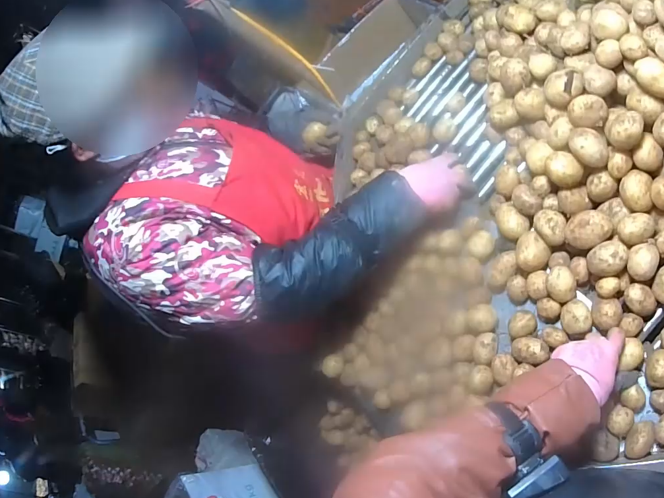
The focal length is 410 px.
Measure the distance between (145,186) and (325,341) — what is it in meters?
0.493

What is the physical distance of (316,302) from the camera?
60.1cm

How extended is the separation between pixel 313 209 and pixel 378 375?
0.333 metres

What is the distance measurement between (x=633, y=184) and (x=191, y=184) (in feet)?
2.072

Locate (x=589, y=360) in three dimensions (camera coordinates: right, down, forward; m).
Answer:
(0.303, 0.133, 0.399)

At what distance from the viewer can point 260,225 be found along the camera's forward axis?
2.102 ft

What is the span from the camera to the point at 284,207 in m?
0.681

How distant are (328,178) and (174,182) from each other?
0.405 m

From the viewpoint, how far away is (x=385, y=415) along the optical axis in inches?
28.39

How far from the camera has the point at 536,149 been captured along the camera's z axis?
564 mm

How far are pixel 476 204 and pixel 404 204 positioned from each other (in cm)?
18.0

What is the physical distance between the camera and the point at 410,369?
690 millimetres

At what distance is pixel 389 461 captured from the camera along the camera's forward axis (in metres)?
0.310

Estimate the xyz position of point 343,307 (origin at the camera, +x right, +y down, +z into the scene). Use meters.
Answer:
(0.023, 0.119, 0.820)

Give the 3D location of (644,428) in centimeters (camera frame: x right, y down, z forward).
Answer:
(40.9, 24.4, 38.6)

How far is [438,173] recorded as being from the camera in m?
0.643

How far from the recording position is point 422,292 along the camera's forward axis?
0.706 metres
